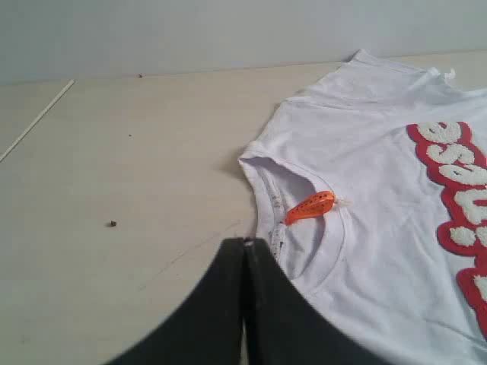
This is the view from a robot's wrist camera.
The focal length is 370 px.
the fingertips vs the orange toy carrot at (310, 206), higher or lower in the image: Lower
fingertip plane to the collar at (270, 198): 24.8 cm
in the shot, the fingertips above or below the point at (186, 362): Above
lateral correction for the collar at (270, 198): Right
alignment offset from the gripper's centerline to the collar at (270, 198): 2.8 cm to the right / 9.4 cm down
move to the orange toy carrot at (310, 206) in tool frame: 6.1 cm to the right / 8.4 cm down / 20.8 cm forward
